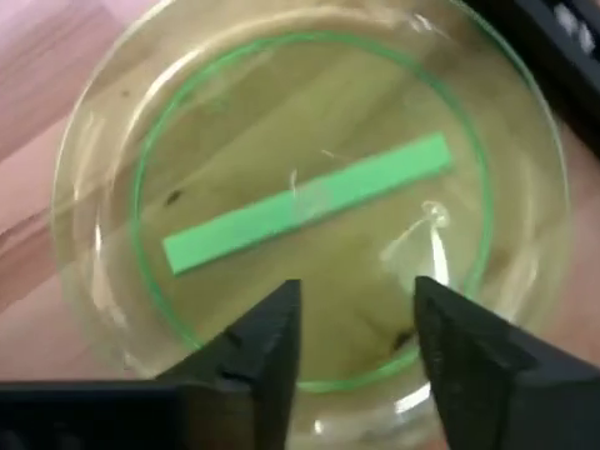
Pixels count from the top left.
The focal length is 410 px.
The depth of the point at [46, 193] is 15 cm.
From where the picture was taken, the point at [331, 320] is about 13 cm away.
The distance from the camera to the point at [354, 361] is 13 cm.
